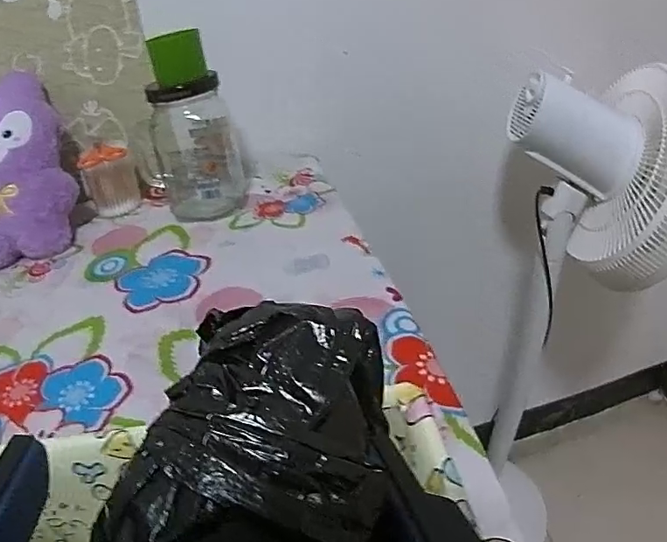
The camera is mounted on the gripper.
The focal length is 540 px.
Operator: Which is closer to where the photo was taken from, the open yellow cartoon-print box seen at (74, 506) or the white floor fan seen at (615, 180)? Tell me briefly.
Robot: Closer: the open yellow cartoon-print box
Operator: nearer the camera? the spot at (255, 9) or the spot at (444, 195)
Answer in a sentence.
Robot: The spot at (255, 9) is closer.
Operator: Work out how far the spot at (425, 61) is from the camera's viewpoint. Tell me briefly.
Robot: 655 mm, roughly.
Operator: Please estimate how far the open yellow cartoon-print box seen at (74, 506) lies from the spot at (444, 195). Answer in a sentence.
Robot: My estimate is 669 mm.
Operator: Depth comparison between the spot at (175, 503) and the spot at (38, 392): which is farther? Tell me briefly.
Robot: the spot at (38, 392)
